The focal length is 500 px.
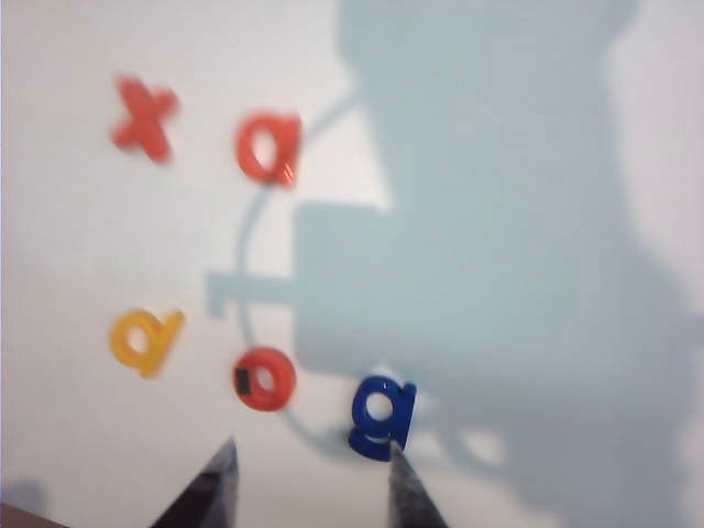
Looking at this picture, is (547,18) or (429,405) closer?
(547,18)

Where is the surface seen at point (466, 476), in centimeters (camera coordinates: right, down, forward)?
(4.2, 8.3, 19.4)

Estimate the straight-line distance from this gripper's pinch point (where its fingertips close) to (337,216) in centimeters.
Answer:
9.5

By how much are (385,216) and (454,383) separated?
0.220 feet

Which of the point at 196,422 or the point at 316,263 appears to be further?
the point at 196,422

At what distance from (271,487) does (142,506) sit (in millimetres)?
65

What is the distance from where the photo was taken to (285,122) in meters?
0.166

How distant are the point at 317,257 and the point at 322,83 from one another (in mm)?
59

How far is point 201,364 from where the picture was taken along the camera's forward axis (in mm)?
202

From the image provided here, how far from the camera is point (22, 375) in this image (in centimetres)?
22.1

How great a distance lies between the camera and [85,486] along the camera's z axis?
0.760 feet

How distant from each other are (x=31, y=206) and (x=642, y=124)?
0.218 meters

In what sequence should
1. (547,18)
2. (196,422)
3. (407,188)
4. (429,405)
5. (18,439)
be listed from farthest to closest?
1. (18,439)
2. (196,422)
3. (429,405)
4. (407,188)
5. (547,18)

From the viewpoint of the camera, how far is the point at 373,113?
0.162m

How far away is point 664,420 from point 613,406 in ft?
0.058

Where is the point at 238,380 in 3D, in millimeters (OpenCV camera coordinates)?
(-47, 46, 196)

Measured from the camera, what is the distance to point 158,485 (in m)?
0.223

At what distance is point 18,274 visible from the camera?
207 millimetres

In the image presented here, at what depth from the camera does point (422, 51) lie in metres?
0.154

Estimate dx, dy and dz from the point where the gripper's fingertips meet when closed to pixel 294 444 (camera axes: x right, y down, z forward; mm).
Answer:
(-17, 37, 109)

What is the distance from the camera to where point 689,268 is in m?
0.159

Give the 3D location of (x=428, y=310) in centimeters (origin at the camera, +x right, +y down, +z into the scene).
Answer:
(2.5, 1.7, 17.9)

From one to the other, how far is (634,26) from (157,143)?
0.507ft

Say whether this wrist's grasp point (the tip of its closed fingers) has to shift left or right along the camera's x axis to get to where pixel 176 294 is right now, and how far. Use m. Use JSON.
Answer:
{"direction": "left", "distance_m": 0.062}

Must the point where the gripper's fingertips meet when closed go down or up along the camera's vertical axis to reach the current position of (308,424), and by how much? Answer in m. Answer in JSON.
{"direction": "down", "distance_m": 0.028}

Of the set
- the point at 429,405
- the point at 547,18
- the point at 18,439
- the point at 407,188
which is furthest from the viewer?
the point at 18,439

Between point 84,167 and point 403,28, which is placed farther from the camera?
point 84,167
